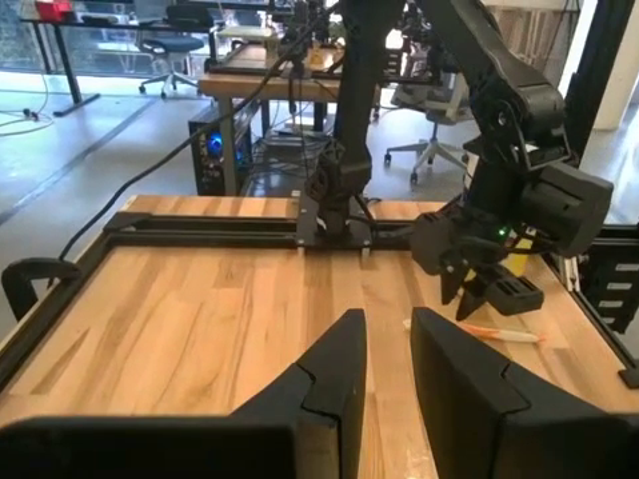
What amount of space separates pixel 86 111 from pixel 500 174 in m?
4.837

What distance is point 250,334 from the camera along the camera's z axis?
0.560 m

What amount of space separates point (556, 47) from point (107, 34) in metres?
4.792

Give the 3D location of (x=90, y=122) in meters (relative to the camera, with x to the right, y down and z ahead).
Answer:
(-2.104, -1.080, 4.132)

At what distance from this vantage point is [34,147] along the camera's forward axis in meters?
3.573

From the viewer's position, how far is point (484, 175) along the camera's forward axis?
16.93 inches

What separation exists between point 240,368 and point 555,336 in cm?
41.0

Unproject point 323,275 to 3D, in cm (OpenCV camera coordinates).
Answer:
(0.7, 5.6, 67.0)

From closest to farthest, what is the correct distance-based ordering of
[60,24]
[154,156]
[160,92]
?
[154,156], [60,24], [160,92]

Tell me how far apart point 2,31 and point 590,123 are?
5655mm

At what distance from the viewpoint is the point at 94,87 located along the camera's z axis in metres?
4.813

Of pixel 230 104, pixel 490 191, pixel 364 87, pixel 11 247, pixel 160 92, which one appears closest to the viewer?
pixel 490 191

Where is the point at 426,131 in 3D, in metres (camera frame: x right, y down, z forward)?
(0.946, -0.954, 3.763)

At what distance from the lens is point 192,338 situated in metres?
0.555

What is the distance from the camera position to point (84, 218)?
8.563 ft

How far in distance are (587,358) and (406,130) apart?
11.521ft

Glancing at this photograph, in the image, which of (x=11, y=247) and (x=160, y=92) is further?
(x=160, y=92)

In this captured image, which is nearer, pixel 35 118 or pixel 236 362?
pixel 236 362

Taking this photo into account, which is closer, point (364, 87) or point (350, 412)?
point (350, 412)

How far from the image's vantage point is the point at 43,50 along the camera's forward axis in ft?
14.939

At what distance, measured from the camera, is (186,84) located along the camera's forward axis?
16.280 ft

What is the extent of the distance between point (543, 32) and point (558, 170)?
527.0 centimetres

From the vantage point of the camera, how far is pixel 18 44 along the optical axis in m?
4.606
